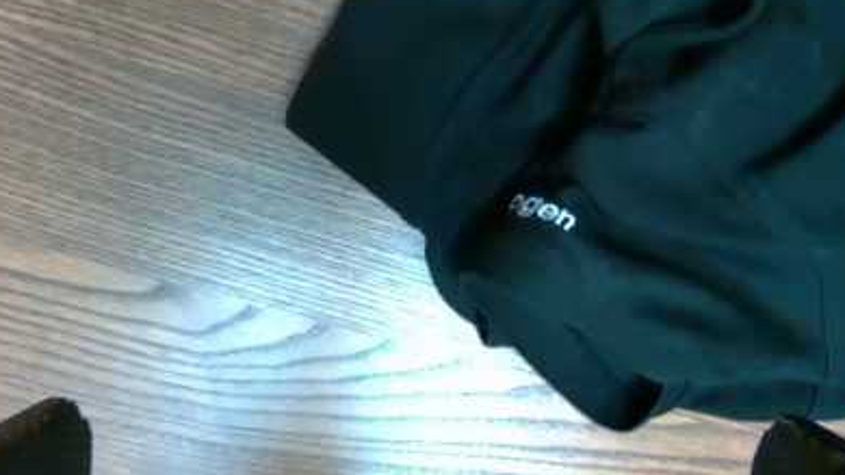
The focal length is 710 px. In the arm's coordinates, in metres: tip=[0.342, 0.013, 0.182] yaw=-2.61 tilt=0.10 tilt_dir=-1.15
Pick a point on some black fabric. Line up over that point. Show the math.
Black fabric: pixel (744, 163)
Going straight down, the gripper lands at: (420, 111)
Offset right in the image ≈ 0.122 m
Offset up in the image ≈ -0.015 m
Image right, in the arm's axes = (cos(yaw), sin(yaw)) = (cos(-2.61), sin(-2.61)) = (-0.862, -0.507)
Image up, in the arm's axes = (-sin(yaw), cos(yaw)) = (0.507, -0.862)
Move = offset right · image right + offset up · image up = 0.122 · (-0.862, -0.507) + (-0.015) · (0.507, -0.862) = (-0.113, -0.049) m
New position = tip + move = (0.342, 0.013) + (-0.113, -0.049) = (0.229, -0.036) m
Distance to move = √((-0.113)² + (-0.049)²) = 0.123 m
Lined up to begin with (within 0.02 m)? 0.123 ≥ 0.02, so no
